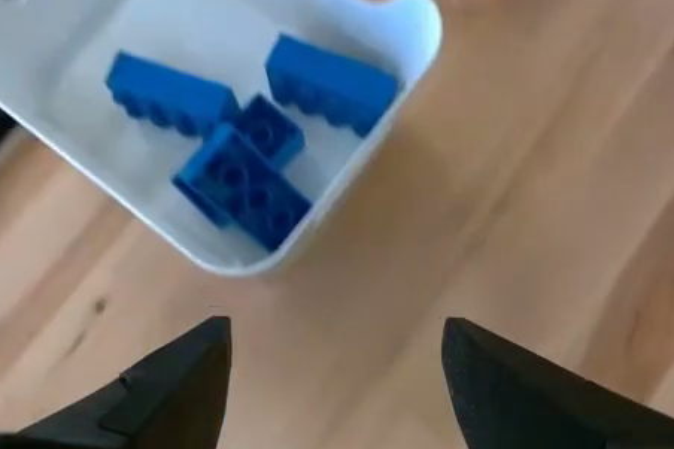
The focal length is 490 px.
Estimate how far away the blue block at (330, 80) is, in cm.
24.5
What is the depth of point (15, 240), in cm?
27.0
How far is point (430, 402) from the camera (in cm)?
23.8
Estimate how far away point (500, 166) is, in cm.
25.3
